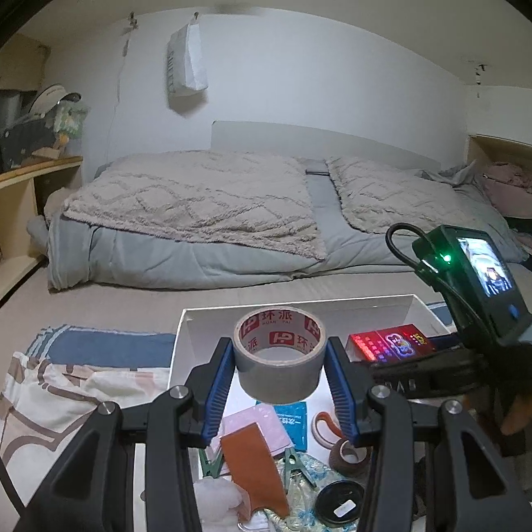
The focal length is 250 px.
> The white box and the small brown tape roll @ column 351, row 452: which one is nearer to the camera?
The small brown tape roll.
> what is distance of the blue packet to the camera
Report lengths in centimeters.
Somewhere near 25 cm.
> How broad is the grey tape roll @ column 280, row 370? Report lengths in centimeters.
roughly 4 cm
